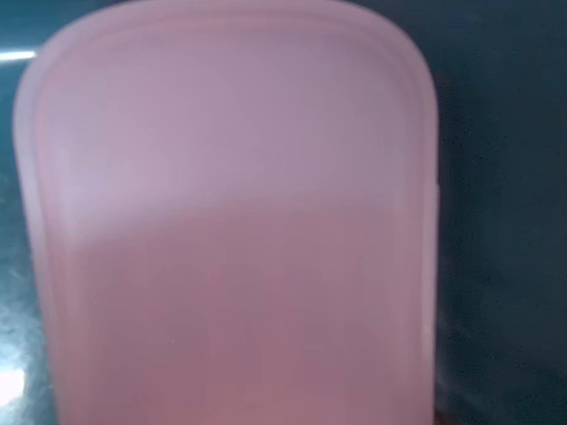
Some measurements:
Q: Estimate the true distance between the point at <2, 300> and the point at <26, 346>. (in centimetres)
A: About 1.1 centimeters.
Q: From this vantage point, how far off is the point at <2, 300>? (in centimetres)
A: About 8.4 centimeters.
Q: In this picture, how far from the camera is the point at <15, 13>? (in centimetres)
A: About 7.4 centimeters.
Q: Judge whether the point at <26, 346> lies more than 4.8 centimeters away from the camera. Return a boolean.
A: True
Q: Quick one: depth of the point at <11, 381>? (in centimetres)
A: About 8.7 centimeters.
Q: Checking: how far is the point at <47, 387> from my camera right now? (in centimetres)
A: About 8.9 centimeters.
